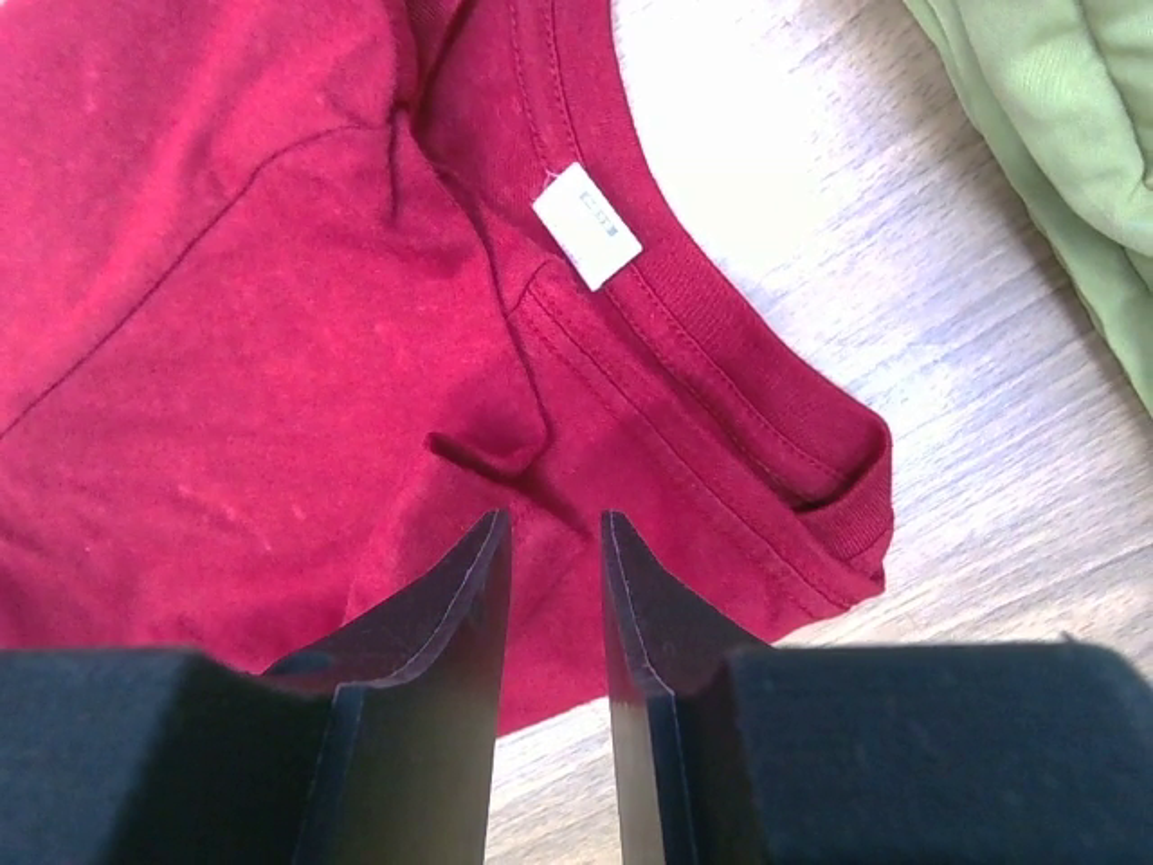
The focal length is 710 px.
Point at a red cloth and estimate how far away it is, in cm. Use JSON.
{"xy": [217, 361], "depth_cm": 18.4}
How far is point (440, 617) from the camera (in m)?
0.091
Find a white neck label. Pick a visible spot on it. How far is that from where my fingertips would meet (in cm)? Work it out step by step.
Where the fingertips would meet: pixel (552, 530), depth ≈ 14.9 cm
White neck label: pixel (590, 224), depth ≈ 17.2 cm
Forward = object depth − fingertip depth = 17.2 − 14.9 = 2.3 cm
Right of the fingertips ≈ 0.8 cm
Down from the fingertips ≈ -7.1 cm
Total distance = √(forward² + right² + down²) = √(2.3² + 0.8² + (-7.1)²) = 7.5 cm
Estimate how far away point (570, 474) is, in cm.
18.2
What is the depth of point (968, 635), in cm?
19.3
